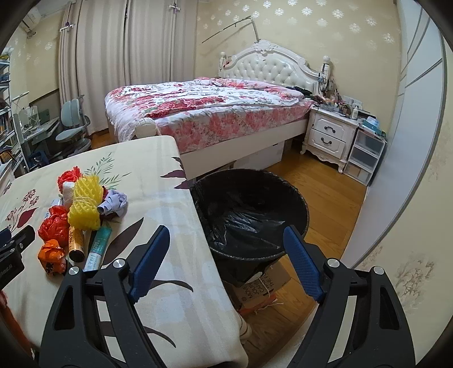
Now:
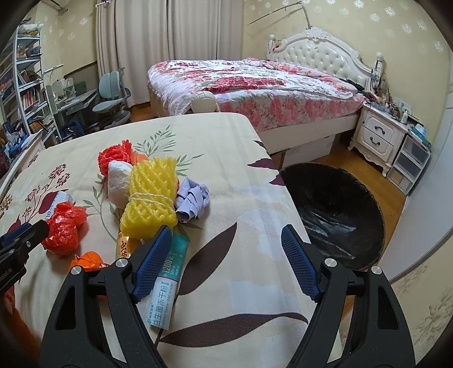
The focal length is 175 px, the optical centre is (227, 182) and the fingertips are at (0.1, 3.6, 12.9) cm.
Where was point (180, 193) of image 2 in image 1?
[105, 199]
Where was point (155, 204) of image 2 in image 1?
[84, 202]
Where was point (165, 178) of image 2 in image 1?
[91, 187]
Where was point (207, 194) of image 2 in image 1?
[124, 199]
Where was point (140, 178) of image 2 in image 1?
[77, 189]
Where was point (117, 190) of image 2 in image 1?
[69, 201]
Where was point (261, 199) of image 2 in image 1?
[164, 201]
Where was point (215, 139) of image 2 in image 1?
[141, 161]
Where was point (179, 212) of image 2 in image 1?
[98, 208]
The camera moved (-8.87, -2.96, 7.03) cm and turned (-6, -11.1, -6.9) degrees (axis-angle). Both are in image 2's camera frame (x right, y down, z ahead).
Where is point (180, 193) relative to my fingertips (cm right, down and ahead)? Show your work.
Same point in image 1: (105, 199)
Lens distortion: too large to triangulate
Depth ≈ 17.8 cm
Right of the camera = (x − centre x) × depth / focal length = (180 − 227) × 17.8 / 175 = -4.8 cm
Down from the camera = (y − centre y) × depth / focal length = (193 − 182) × 17.8 / 175 = 1.1 cm
Offset = (right, down, depth) − fingertips = (-4.8, 1.1, 17.8) − (0.1, 3.6, 12.9) = (-4.9, -2.5, 4.9) cm
Would the fingertips close on that exact spot? no
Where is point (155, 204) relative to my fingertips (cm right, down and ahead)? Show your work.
Same point in image 1: (84, 202)
Lens distortion: significant, but it mostly cancels in the depth
Without the rotation = (84, 202) rotated by (6, 11.1, 6.9) degrees = (133, 169)
Parallax in y = 169 − 204 = -35 px
Pixels from centre = 169 − 182 = -13 px
Depth = (focal length × move down − pixels from centre × move ahead) / parallax = (175 × (-2.96) − (-13) × 7.03) / (-35) = (-518 − (-91.39)) / (-35) = -426.61 / (-35) = 12.2 cm
Right of the camera ≈ -5.4 cm
Down from the camera ≈ 1.6 cm
Offset = (right, down, depth) − fingertips = (-5.4, 1.6, 12.2) − (0.1, 3.6, 12.9) = (-5.5, -2.0, -0.7) cm
Would the fingertips close on that exact spot? no
